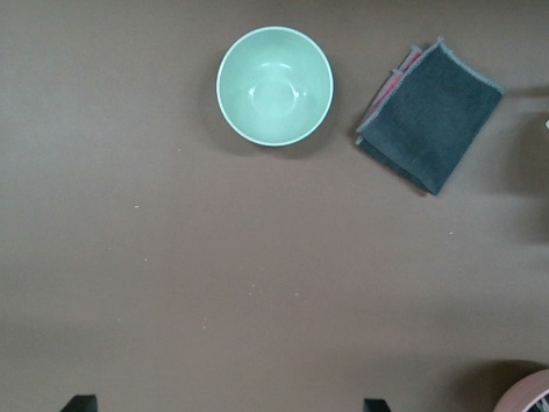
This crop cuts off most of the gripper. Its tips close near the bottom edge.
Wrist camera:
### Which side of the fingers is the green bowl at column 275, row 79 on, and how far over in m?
0.027 metres to the right to line up with the green bowl at column 275, row 79.

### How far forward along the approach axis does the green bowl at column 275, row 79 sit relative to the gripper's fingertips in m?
Looks like 0.365 metres.

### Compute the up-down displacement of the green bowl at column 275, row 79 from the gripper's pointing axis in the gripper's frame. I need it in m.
It's 0.204 metres up.

